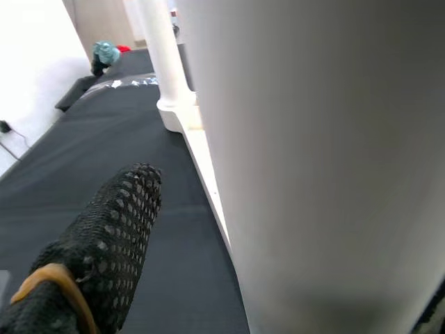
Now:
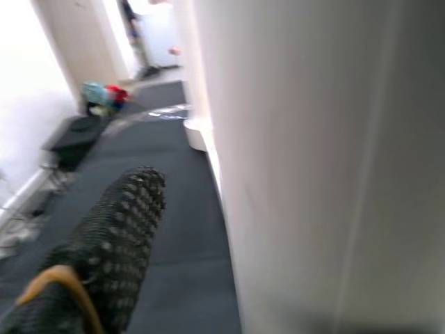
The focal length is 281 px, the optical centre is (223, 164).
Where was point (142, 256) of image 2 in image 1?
on the gripper
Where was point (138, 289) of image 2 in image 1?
on the gripper
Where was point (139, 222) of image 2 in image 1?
on the gripper
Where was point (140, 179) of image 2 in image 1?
on the gripper
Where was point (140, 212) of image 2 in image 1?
on the gripper
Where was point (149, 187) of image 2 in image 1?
on the gripper
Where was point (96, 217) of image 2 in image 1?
on the gripper
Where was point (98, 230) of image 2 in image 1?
on the gripper
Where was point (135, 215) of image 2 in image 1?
on the gripper
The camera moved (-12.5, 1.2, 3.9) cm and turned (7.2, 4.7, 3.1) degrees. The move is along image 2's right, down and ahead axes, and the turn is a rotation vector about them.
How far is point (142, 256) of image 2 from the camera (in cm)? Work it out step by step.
Match in image 1: it moves with the camera, so can't triangulate
Estimated depth: about 7.0 cm
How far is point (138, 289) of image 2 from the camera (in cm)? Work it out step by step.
Match in image 1: it moves with the camera, so can't triangulate
Estimated depth: about 6.8 cm
